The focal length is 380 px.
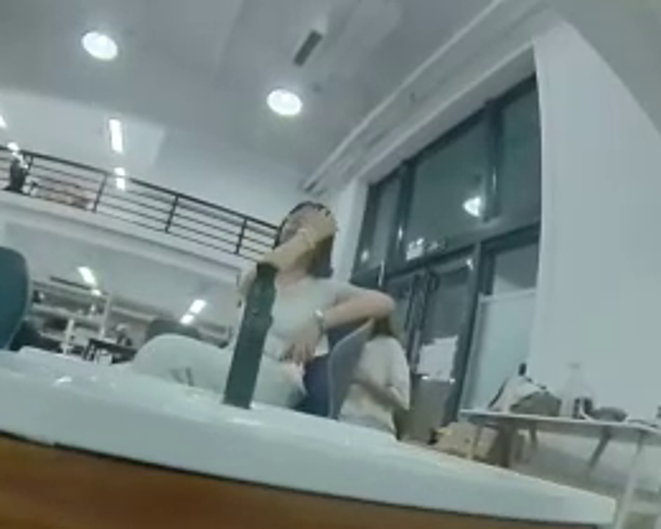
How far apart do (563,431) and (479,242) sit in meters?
2.452

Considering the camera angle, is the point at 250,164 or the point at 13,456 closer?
the point at 13,456

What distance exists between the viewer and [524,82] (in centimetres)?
436.0

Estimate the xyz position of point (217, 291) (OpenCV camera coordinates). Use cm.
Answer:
(-176.4, 37.1, 594.5)

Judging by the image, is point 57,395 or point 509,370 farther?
point 509,370

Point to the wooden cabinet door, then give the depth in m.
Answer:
[77, 522], 0.116 m

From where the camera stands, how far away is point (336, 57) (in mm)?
5175

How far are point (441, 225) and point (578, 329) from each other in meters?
2.578

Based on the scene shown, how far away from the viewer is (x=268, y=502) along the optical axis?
0.158 metres

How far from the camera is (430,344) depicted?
13.525ft

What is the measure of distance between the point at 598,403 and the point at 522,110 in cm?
341.4

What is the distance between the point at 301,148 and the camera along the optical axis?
656.7cm

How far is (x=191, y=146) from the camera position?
617.8 cm

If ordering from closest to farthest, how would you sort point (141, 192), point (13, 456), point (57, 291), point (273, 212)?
1. point (13, 456)
2. point (57, 291)
3. point (141, 192)
4. point (273, 212)

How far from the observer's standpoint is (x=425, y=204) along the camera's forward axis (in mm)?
5330

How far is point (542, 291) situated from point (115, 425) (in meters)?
3.179

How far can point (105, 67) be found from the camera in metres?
5.200

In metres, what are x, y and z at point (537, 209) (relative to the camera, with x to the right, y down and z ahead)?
(1.851, -0.558, 3.493)
